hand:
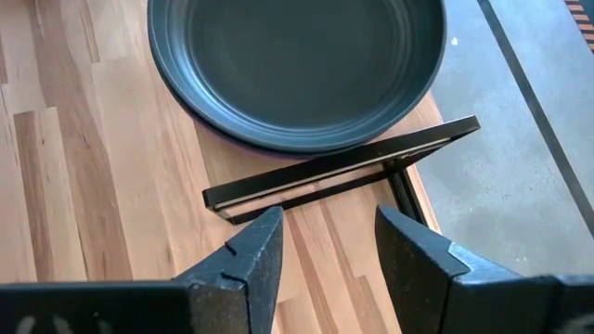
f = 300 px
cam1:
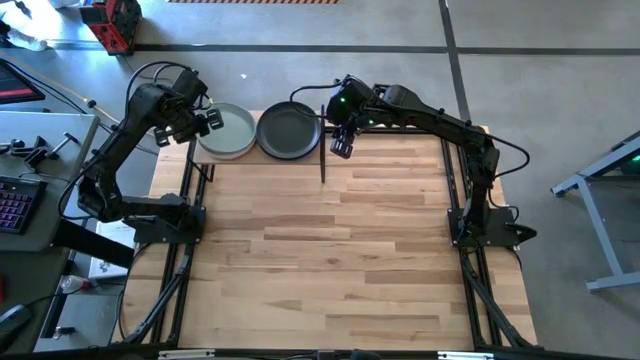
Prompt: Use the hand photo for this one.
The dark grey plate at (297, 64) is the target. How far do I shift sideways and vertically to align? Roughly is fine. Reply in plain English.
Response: Roughly 14mm to the left and 49mm up.

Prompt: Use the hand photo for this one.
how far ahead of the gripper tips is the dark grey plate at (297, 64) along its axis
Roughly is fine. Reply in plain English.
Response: Something like 127mm.

